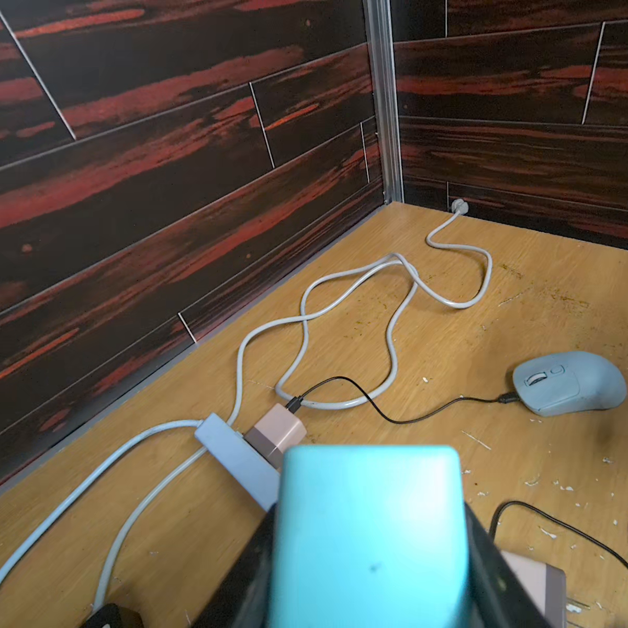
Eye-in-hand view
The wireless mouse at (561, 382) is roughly 0.056 m across.
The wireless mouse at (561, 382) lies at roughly 0.342 m from the camera.
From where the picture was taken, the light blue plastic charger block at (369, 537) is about 0.066 m away.
